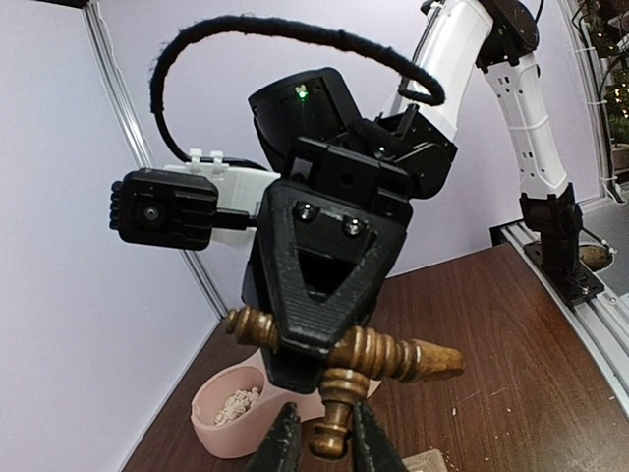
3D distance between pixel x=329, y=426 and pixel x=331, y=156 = 5 in
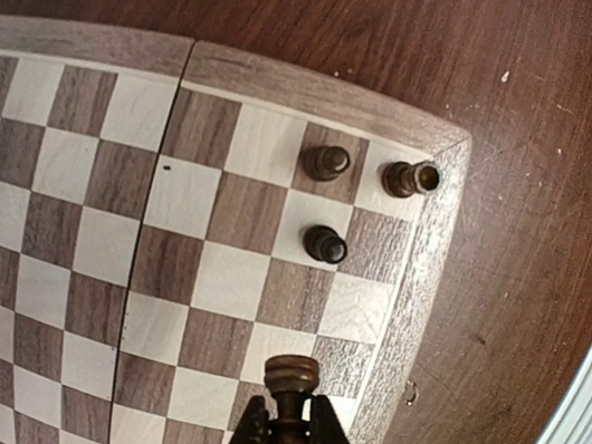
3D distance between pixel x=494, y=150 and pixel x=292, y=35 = 5 in
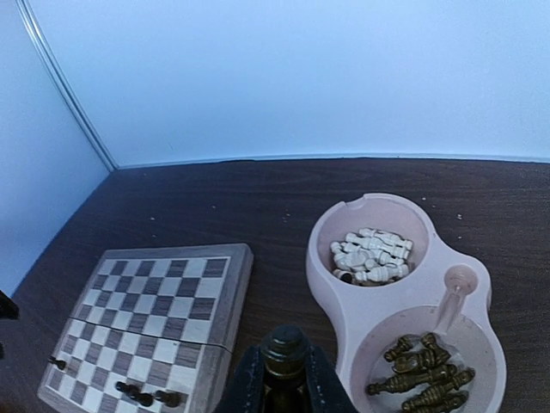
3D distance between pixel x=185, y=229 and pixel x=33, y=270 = 19 in
